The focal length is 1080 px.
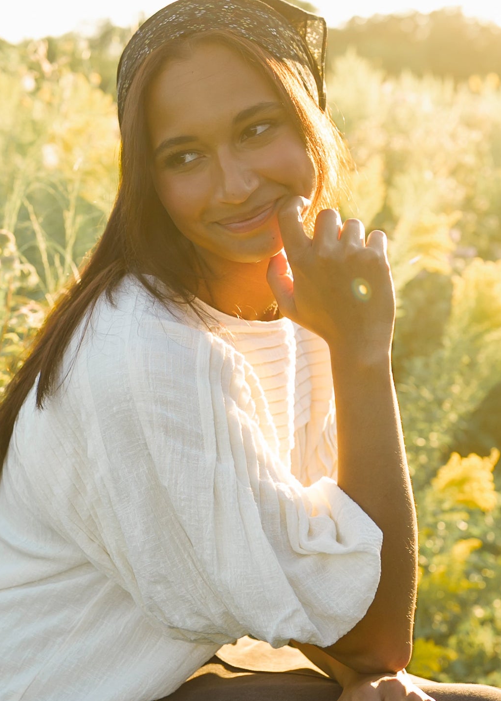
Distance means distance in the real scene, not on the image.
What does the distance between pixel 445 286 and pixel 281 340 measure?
3.19 metres

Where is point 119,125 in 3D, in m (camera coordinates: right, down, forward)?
(-0.24, -0.42, 2.00)

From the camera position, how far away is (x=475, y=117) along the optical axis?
7.76 metres

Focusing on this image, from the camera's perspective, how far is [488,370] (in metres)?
3.66

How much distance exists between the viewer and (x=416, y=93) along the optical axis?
7.61 m

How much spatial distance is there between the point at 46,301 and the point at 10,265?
41 centimetres

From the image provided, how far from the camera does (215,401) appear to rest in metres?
1.63

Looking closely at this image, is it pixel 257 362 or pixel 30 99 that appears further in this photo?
pixel 30 99

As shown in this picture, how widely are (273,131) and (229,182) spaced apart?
14 centimetres

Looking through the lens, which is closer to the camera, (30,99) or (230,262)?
(230,262)

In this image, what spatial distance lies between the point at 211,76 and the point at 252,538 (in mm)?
781

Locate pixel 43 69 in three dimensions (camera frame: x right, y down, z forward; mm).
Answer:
(-873, -1187, 4519)

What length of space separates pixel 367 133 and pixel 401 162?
0.26m

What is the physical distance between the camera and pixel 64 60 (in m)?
4.62

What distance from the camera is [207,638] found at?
171 cm

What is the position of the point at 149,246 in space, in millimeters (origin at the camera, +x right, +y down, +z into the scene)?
(-180, -185, 1914)

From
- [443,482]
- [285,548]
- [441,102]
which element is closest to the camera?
[285,548]

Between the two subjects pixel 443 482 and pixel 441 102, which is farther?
pixel 441 102

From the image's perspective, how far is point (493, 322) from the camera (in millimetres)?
3587

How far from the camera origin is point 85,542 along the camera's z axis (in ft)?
5.53

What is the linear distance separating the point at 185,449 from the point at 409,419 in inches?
90.7

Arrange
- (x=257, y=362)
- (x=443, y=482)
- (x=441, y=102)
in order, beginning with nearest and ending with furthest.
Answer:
(x=257, y=362), (x=443, y=482), (x=441, y=102)

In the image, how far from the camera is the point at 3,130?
4786mm
